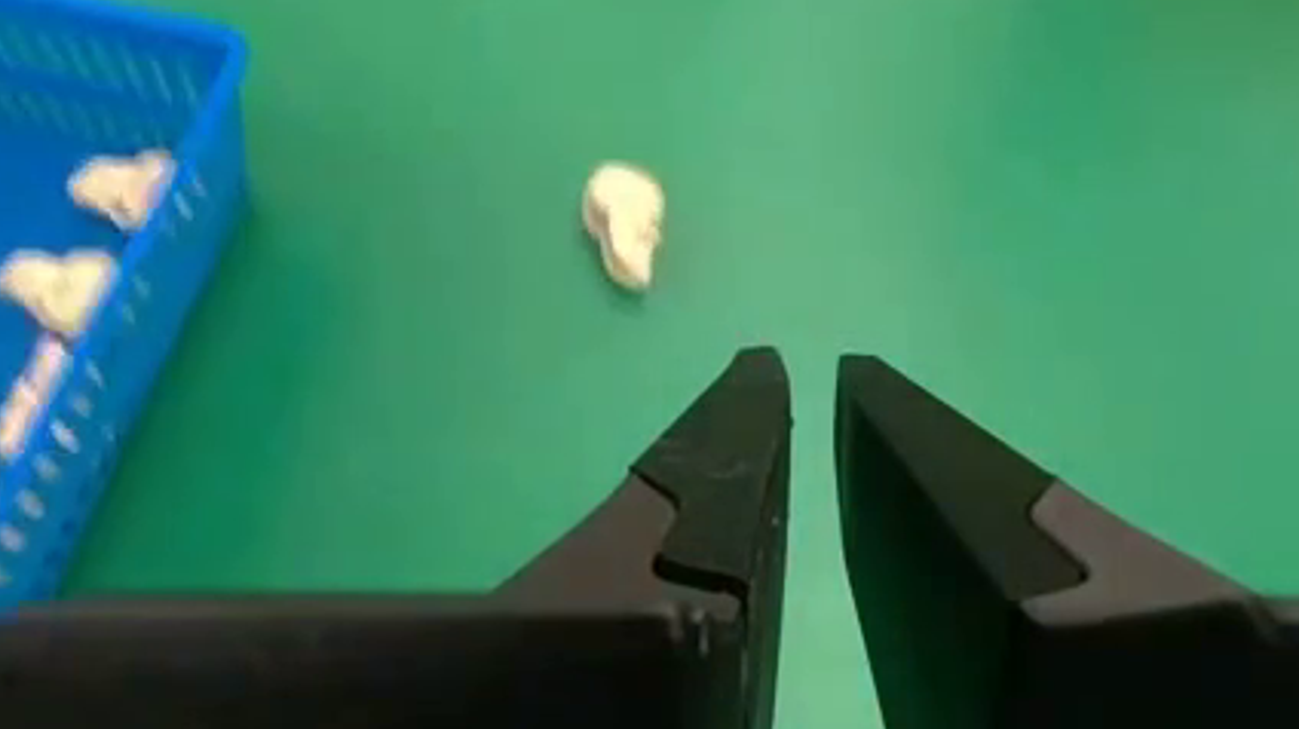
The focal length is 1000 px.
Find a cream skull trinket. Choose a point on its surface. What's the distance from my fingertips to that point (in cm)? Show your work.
Where the fingertips would meet: at (818, 396), depth ~ 10.9 cm
Cream skull trinket: at (623, 228), depth ~ 26.9 cm
Forward = object depth - fingertip depth = 26.9 - 10.9 = 16.0 cm
Right of the fingertips ~ -3.7 cm
Down from the fingertips ~ -1.8 cm
Distance = sqrt(forward**2 + right**2 + down**2) = sqrt(16.0**2 + (-3.7)**2 + (-1.8)**2) = 16.5 cm
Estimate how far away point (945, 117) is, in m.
0.323
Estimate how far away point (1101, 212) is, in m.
0.313
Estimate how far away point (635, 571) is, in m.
0.061
